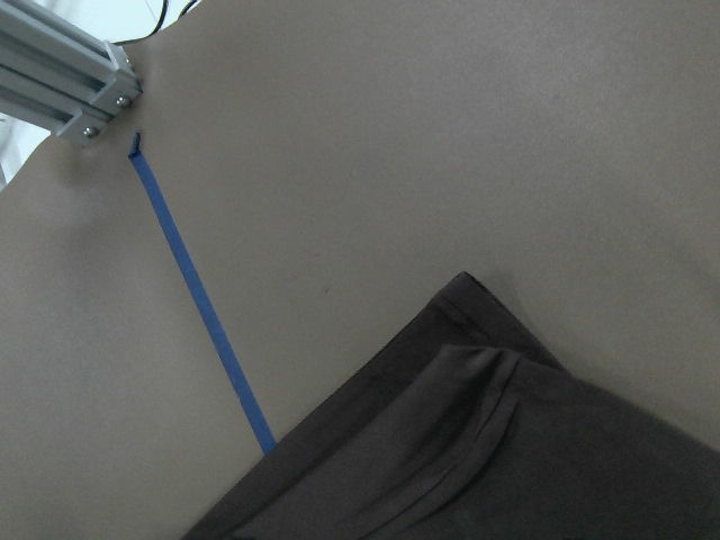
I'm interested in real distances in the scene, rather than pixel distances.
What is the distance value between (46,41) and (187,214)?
0.119 m

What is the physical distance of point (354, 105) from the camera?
29.2 cm

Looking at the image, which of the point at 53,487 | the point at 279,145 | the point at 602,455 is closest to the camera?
the point at 602,455

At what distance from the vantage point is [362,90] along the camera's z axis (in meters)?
0.291

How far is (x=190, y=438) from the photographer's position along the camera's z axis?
12.19 inches

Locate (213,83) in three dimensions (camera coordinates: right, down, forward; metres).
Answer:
(-0.094, -0.118, 0.332)

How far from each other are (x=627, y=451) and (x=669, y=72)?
0.168 metres

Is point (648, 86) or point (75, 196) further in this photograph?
point (75, 196)

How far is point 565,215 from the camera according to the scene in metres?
0.243

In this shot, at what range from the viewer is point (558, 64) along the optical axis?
0.827 ft

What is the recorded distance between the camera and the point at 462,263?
0.849ft

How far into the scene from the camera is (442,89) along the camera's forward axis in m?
0.273

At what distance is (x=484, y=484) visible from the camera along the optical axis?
241 millimetres

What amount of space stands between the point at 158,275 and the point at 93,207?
0.078 meters

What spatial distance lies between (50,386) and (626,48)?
1.321 feet

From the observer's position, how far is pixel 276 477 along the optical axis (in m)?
0.283

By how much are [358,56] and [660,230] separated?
0.181 meters

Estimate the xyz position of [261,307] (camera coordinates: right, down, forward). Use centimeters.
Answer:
(-5.8, 2.3, 30.1)

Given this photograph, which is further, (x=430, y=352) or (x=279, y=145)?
(x=279, y=145)

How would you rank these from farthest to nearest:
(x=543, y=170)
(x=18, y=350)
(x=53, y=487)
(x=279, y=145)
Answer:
(x=18, y=350) > (x=53, y=487) > (x=279, y=145) > (x=543, y=170)

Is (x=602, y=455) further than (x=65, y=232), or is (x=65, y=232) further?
(x=65, y=232)

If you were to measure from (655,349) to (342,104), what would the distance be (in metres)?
0.201

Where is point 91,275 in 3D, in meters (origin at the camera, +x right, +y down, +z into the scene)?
(-0.184, 0.005, 0.355)
